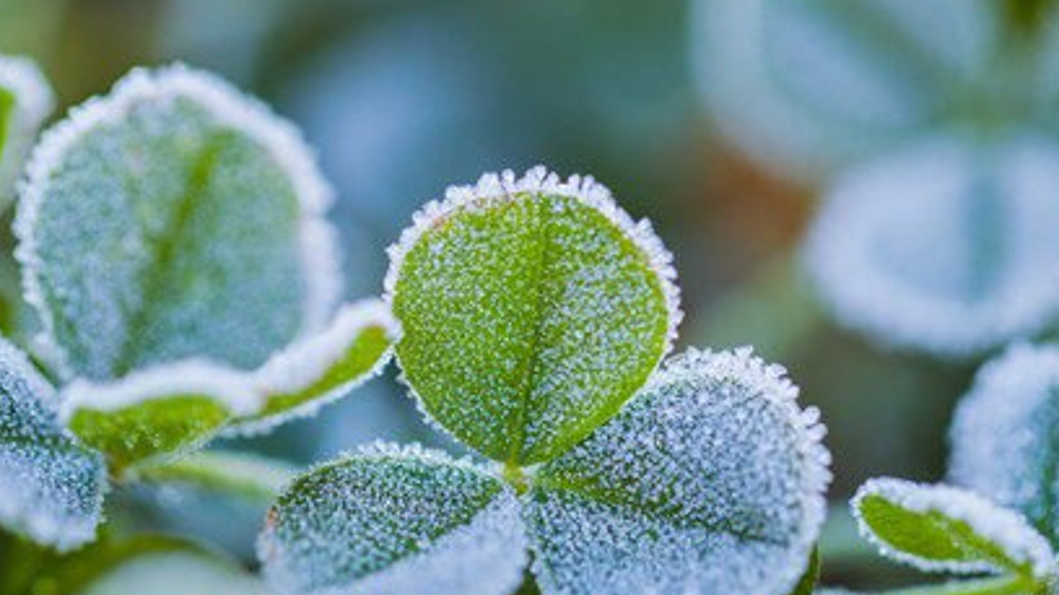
Who is nearer to the camera, the point at (883, 55) or the point at (1047, 479)?

The point at (1047, 479)

I want to know how far the pale green leaf near (528, 310) is from the camera. No need to be exact.

11 cm

Quick one: depth of the point at (611, 245)? No need to be exact.

11 cm

What's the range from the camera to the point at (754, 585)? No need to be exact.

11 cm

If I drew a straight line from the point at (1047, 479) to the point at (611, 245), how long would it be? No need to be exact.

2 cm

